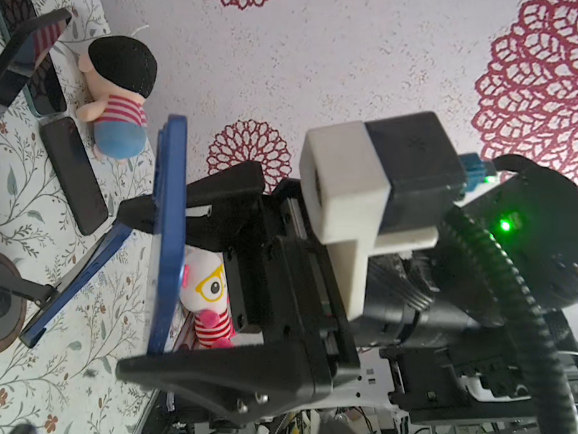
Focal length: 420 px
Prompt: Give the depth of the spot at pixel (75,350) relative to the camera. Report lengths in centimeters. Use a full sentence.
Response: From the lens, the spot at pixel (75,350) is about 45.4 centimeters away.

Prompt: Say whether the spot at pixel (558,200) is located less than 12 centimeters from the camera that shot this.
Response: No.

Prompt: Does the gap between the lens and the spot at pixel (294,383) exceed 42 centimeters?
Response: No.

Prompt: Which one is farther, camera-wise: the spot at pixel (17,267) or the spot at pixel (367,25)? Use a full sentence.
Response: Comparing the spot at pixel (17,267) with the spot at pixel (367,25), the object at greater depth is the spot at pixel (367,25).

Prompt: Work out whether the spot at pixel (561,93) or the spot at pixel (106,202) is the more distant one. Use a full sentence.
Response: Of the spot at pixel (561,93) and the spot at pixel (106,202), the more distant from the viewpoint is the spot at pixel (561,93).

